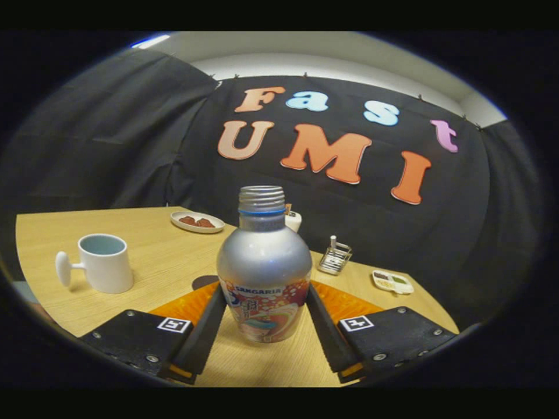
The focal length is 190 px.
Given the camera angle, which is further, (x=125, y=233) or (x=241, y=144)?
(x=241, y=144)

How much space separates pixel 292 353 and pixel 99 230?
57.2 cm

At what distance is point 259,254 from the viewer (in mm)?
104

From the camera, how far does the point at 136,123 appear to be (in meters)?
0.647

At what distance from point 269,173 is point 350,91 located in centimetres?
73.1

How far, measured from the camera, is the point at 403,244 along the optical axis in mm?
797

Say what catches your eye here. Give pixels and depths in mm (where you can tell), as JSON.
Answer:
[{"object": "bottle", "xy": [264, 273], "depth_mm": 100}, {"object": "wire holder", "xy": [335, 258]}, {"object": "coaster", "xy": [204, 282]}, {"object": "small plate", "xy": [197, 222]}, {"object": "little dish", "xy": [392, 282], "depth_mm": 547}, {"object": "cup", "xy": [105, 262], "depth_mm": 169}]

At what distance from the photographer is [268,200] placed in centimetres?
10.7

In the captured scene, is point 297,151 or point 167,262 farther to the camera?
point 297,151

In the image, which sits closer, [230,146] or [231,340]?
[231,340]

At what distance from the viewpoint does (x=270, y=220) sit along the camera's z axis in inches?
4.32

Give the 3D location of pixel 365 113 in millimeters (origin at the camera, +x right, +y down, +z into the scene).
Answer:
(461, -574, 804)

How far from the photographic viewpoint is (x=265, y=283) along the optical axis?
0.101m

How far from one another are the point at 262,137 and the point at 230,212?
1.676 feet

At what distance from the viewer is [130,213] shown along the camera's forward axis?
0.569 m

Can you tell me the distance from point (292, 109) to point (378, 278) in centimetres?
99.5

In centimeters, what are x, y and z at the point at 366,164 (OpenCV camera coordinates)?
(42.2, -25.0, 83.0)

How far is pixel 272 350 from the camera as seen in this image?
19.1 cm
